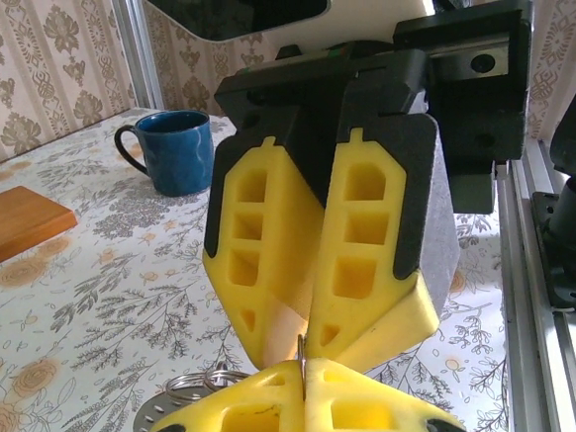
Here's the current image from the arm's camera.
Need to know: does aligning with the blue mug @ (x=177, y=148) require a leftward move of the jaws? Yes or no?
yes
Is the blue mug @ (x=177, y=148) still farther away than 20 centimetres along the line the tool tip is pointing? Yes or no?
yes
